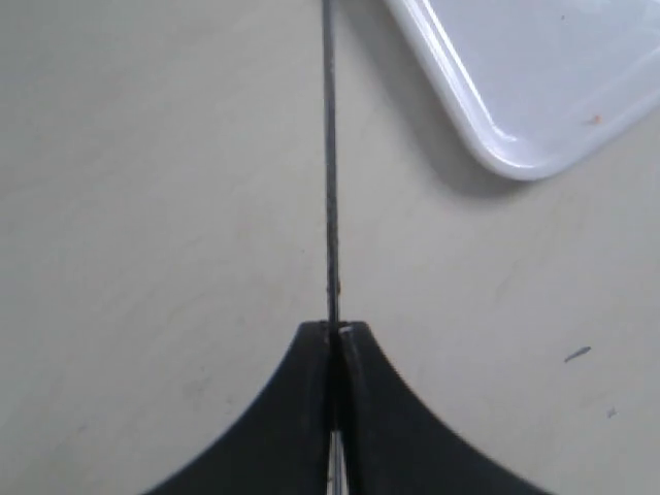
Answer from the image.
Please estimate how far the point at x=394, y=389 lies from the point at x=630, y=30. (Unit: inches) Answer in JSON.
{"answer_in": 8}

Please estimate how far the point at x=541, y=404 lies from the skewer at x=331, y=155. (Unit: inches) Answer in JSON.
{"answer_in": 6}

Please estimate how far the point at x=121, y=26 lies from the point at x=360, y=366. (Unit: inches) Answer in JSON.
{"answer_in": 6}

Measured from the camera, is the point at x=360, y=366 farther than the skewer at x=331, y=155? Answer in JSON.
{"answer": false}

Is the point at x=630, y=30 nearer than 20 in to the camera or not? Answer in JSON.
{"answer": true}

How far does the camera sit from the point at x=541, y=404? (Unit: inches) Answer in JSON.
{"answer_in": 9}

